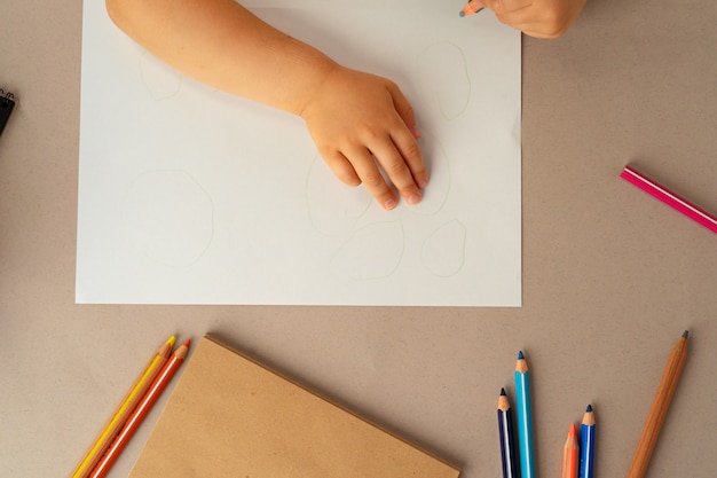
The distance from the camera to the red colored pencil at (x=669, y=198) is 691 mm.
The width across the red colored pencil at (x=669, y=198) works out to 9 mm.
